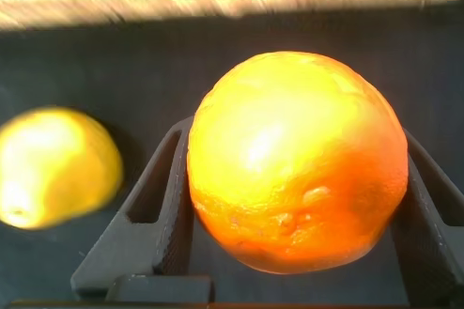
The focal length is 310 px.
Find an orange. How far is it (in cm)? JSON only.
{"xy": [299, 164], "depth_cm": 7.7}
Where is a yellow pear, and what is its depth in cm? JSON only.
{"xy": [54, 157], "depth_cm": 17.6}
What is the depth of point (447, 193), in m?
0.093
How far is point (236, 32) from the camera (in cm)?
22.5
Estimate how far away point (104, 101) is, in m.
0.231
